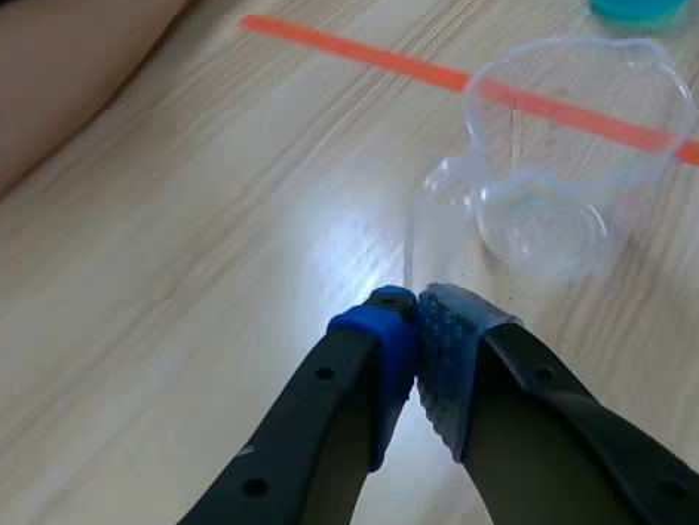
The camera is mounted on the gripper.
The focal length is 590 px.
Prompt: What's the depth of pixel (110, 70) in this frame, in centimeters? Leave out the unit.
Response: 44.2

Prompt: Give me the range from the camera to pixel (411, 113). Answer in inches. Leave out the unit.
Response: 15.8

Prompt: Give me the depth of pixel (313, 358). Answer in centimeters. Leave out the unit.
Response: 9.0

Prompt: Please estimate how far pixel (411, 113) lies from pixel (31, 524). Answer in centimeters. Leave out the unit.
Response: 31.9

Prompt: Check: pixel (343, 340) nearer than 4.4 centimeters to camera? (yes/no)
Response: no

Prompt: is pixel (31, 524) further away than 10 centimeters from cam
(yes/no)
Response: yes

